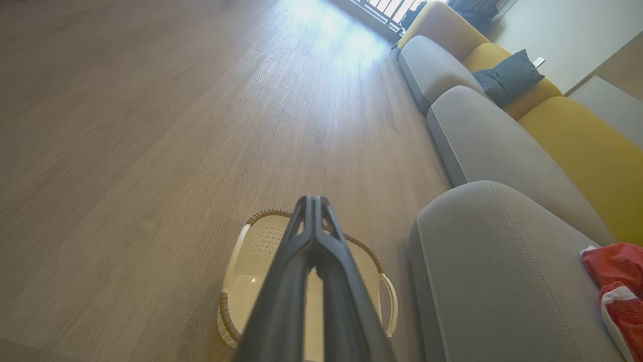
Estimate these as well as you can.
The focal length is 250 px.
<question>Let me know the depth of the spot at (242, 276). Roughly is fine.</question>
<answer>0.49 meters</answer>
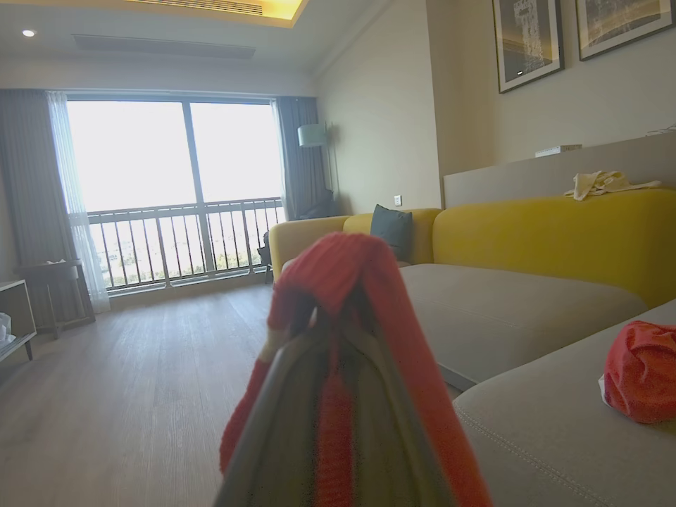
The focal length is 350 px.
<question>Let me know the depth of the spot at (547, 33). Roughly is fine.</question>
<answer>1.80 meters</answer>
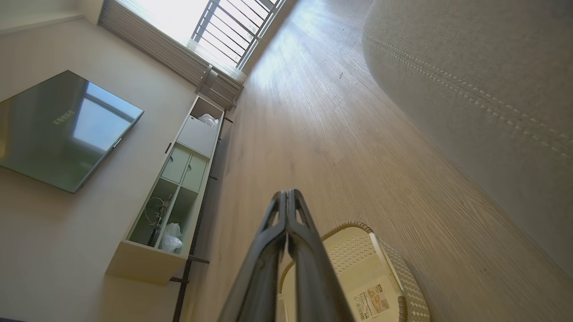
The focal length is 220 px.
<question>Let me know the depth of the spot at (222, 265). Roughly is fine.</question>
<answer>1.23 meters</answer>
